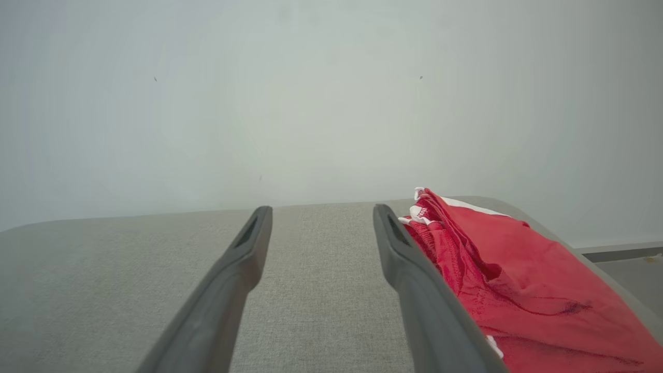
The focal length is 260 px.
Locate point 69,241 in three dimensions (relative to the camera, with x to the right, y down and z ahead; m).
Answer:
(-0.424, 0.059, 0.391)

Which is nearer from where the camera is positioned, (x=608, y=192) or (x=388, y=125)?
(x=388, y=125)

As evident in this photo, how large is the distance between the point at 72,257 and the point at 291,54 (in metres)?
0.511

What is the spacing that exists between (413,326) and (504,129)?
667mm

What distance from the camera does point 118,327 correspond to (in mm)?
239

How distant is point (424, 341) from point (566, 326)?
0.653 ft

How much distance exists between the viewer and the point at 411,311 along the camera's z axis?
0.072 meters

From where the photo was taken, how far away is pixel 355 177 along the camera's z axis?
2.064 feet

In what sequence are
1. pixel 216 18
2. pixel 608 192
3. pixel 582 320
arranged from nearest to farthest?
pixel 582 320 → pixel 216 18 → pixel 608 192

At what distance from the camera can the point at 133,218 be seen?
1.512ft

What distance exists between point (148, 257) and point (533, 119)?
2.613 ft

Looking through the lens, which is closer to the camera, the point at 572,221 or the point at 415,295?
the point at 415,295

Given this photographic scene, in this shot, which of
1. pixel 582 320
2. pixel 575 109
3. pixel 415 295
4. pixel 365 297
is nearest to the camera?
pixel 415 295

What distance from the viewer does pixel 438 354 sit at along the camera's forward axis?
5.8 cm

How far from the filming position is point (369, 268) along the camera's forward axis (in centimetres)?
29.4

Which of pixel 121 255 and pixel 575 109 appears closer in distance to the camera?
pixel 121 255

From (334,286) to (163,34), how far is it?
1.975ft

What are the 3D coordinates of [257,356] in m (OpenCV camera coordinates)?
(-0.062, 0.128, 0.211)

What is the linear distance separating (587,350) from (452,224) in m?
0.137

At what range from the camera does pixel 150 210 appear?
2.204 ft

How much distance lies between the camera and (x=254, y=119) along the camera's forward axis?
57.2 centimetres

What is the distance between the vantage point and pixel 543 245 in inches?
10.02

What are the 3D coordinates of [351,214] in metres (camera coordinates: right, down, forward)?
(0.034, 0.015, 0.417)
